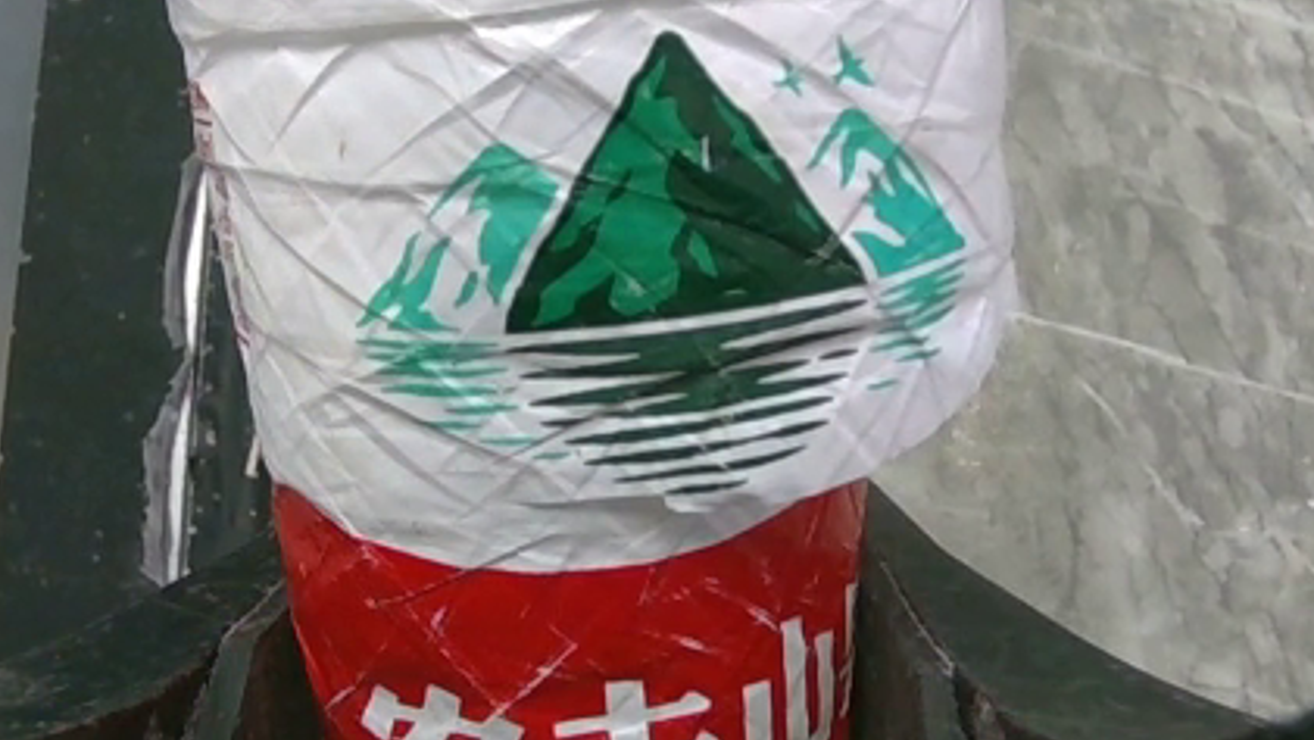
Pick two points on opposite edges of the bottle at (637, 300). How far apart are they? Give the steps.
Actual size ≈ 5.3 cm
Endpoints: (249, 373), (1010, 231)
Size in the image = sqrt((1010 - 249)^2 + (373 - 231)^2) = 774 px
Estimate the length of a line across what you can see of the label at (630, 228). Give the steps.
Actual size ≈ 5.2 cm
Endpoints: (232, 274), (1004, 186)
Size in the image = sqrt((1004 - 232)^2 + (274 - 186)^2) = 777 px
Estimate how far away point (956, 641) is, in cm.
8.7
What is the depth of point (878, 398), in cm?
7.7
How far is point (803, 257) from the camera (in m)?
0.072
